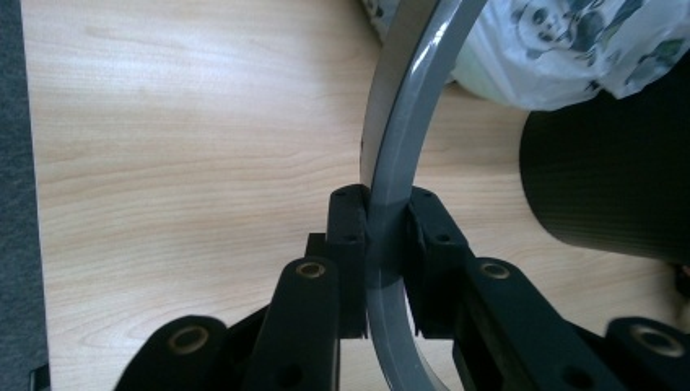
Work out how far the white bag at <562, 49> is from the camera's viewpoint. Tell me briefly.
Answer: The depth of the white bag at <562, 49> is 23.3 centimetres.
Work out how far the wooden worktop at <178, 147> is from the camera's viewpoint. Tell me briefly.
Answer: The depth of the wooden worktop at <178, 147> is 27.6 centimetres.
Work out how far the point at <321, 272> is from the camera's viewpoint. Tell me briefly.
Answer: The depth of the point at <321, 272> is 7.1 centimetres.
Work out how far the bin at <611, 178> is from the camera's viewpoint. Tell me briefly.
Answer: The depth of the bin at <611, 178> is 30.8 centimetres.
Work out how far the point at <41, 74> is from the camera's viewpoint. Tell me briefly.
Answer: The depth of the point at <41, 74> is 24.8 centimetres.
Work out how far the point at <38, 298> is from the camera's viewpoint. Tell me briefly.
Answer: The depth of the point at <38, 298> is 76.8 centimetres.
